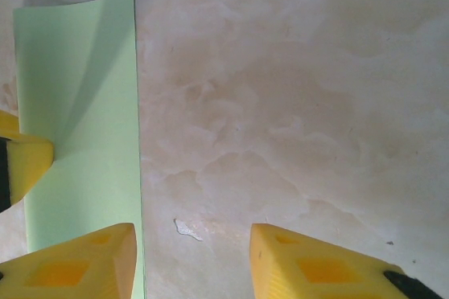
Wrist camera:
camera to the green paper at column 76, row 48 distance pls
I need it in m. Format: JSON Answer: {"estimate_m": 0.189}
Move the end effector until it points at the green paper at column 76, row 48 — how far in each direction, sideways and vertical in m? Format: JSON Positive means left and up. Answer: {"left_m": 0.069, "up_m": 0.029}
